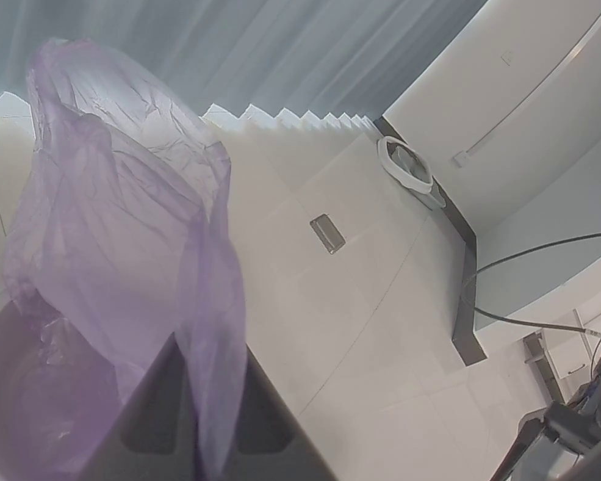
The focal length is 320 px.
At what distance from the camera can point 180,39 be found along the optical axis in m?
0.531

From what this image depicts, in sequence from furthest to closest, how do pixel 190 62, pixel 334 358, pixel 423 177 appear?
pixel 423 177 > pixel 334 358 > pixel 190 62

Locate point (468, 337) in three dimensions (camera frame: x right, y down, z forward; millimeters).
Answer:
(668, 394, 1248)

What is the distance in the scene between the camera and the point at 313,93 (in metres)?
1.138

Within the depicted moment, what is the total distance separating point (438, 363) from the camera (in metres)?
1.119

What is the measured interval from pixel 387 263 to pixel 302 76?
73.4cm

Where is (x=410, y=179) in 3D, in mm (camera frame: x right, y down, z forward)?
(635, -322, 1804)

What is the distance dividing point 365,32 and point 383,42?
185 millimetres

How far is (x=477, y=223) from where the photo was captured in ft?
7.123

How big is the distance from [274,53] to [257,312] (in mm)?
675

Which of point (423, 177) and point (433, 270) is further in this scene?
point (423, 177)

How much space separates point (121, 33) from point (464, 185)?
2195 mm

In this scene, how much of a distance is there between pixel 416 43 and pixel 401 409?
4.699 ft

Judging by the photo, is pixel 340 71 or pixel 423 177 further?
pixel 423 177

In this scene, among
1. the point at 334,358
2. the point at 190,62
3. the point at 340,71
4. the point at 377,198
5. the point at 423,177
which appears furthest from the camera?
the point at 423,177

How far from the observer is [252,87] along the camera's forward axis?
86.6cm

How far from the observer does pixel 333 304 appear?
0.890 m

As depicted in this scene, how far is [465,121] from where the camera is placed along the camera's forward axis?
1.887m

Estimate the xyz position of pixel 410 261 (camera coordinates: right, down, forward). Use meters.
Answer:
(0.459, 0.096, 1.369)

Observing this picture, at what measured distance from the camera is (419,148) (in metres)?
2.089

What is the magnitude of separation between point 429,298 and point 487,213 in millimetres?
1147

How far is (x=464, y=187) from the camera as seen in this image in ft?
6.895
